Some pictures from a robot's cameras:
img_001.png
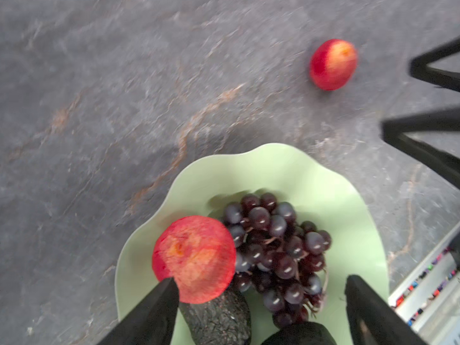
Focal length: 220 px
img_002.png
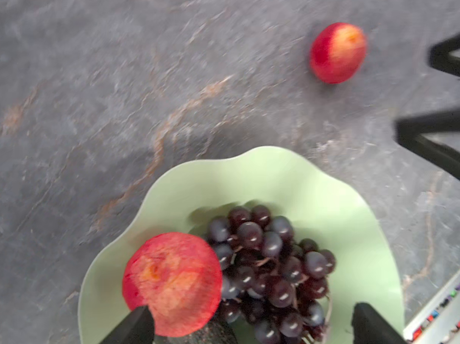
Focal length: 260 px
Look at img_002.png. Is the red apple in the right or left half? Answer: right
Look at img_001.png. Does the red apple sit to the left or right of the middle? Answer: right
